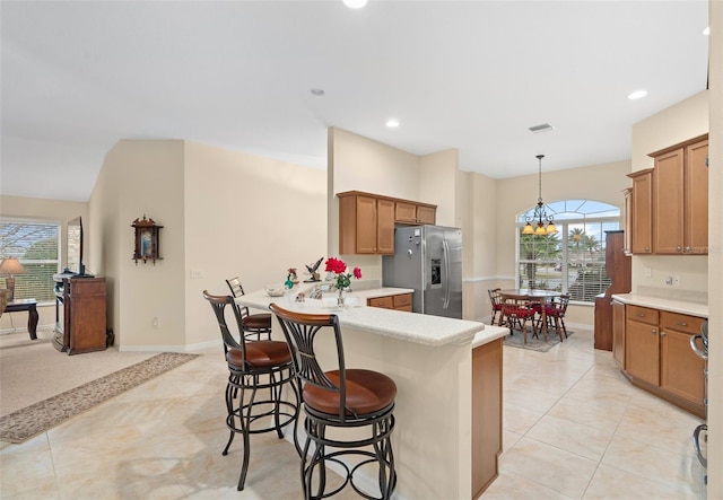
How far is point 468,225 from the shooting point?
6.93 meters

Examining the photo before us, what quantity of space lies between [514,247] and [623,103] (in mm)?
3888

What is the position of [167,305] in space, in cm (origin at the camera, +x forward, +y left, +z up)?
(499, 275, -78)

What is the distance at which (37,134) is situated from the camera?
465cm

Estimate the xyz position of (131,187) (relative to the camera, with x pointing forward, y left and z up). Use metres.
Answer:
(4.98, 3.25, 0.88)

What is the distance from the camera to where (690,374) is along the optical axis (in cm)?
294

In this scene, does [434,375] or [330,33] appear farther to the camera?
[330,33]

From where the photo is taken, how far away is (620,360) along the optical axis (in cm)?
401

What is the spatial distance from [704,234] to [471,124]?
2.59m

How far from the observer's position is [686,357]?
2.99 m

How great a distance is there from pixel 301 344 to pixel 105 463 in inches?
74.4

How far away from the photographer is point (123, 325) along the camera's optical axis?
4.94m

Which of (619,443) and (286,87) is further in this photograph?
(286,87)

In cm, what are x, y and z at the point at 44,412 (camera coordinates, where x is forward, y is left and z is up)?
(312, 281, -144)

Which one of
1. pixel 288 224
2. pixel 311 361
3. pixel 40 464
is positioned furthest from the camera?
pixel 288 224

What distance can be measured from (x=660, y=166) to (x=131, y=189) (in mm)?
6442

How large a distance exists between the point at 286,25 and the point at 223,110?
1765mm

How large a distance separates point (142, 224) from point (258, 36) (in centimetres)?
337

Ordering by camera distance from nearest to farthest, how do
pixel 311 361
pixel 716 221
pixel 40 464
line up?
pixel 716 221 < pixel 311 361 < pixel 40 464

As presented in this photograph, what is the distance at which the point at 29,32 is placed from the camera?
2.57 meters

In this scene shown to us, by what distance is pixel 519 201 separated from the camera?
7.33 metres

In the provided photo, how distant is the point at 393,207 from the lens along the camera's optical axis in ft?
16.5
